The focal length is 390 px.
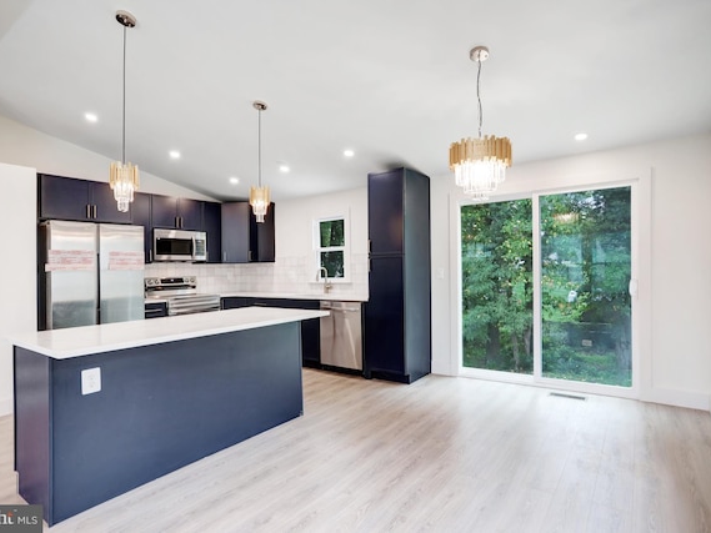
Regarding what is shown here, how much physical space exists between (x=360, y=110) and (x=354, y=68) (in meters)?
0.58

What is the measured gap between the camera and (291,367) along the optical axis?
3313 mm

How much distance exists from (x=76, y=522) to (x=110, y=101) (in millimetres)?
3393

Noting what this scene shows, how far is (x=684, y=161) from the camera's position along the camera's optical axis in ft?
10.9

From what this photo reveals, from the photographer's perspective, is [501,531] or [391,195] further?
[391,195]

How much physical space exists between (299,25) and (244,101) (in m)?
1.19

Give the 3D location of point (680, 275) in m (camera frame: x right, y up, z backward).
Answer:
(2.75, -0.07, -3.33)

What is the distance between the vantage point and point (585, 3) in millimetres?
2022

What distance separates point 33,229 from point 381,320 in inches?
139

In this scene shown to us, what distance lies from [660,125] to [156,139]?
15.6 ft

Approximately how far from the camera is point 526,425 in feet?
10.1

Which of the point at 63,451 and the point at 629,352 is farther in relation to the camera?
the point at 629,352

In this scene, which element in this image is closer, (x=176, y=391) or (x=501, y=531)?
(x=501, y=531)

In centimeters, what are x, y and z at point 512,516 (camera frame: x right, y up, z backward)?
(78, -124, -196)

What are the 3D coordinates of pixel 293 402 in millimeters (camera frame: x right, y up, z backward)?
(-525, -1142, -3301)

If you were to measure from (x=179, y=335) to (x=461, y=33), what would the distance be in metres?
2.42

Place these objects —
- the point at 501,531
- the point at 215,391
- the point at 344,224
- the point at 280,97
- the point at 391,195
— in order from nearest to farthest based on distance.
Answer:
1. the point at 501,531
2. the point at 215,391
3. the point at 280,97
4. the point at 391,195
5. the point at 344,224

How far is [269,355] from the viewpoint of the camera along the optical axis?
3.13 meters

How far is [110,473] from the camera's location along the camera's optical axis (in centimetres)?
216

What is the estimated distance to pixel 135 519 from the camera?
77.2 inches

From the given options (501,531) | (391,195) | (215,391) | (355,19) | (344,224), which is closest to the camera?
(501,531)

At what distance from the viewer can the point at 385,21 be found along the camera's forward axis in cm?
229

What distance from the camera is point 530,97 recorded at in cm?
290
